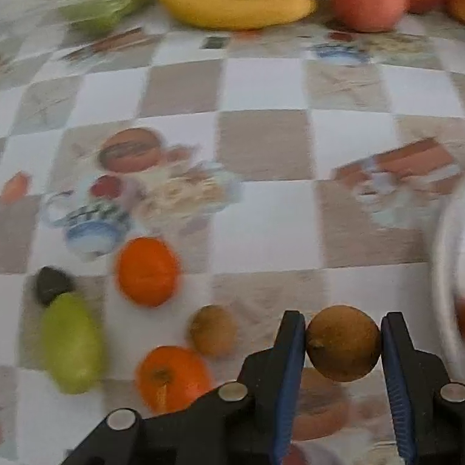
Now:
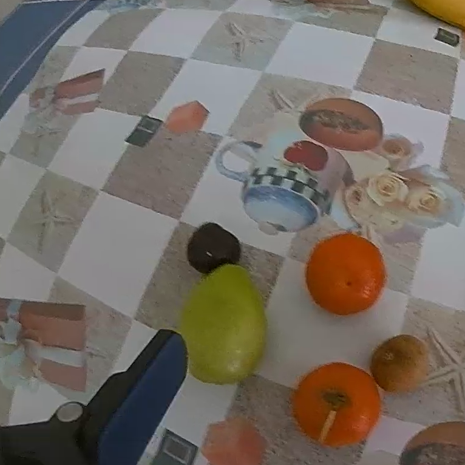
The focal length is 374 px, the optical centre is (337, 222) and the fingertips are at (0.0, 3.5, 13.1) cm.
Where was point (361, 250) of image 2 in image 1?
[151, 248]
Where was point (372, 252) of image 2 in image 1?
[160, 247]
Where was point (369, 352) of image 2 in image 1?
[191, 330]
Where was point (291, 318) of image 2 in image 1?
[122, 322]
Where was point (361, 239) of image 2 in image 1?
[149, 239]
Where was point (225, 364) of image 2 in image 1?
[75, 371]
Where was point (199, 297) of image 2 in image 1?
[45, 325]
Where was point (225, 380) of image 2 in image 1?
[84, 386]
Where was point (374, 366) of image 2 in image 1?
[193, 340]
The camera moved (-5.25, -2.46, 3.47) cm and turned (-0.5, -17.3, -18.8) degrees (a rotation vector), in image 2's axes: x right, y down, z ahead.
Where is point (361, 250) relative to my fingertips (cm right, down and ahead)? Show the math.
Same point in image 1: (151, 248)
Lens distortion: too large to triangulate
Depth ~ 16.7 cm
Right of the camera = (x - centre x) * depth / focal length = (361 - 337) * 16.7 / 374 = 1.1 cm
Down from the camera = (y - centre y) * depth / focal length = (250 - 222) * 16.7 / 374 = 1.3 cm
From the fingertips = (right, down, depth) - fingertips = (1.1, 1.3, 16.7) - (0.0, 3.5, 13.1) = (1.1, -2.2, 3.6) cm
Between the fingers? no
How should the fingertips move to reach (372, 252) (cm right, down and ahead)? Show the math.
Same point in image 1: (160, 247)
Lens distortion: too large to triangulate
Depth ~ 16.9 cm
Right of the camera = (x - centre x) * depth / focal length = (372 - 337) * 16.9 / 374 = 1.6 cm
Down from the camera = (y - centre y) * depth / focal length = (252 - 222) * 16.9 / 374 = 1.4 cm
From the fingertips = (right, down, depth) - fingertips = (1.6, 1.4, 16.9) - (0.0, 3.5, 13.1) = (1.6, -2.1, 3.8) cm
Between the fingers? no
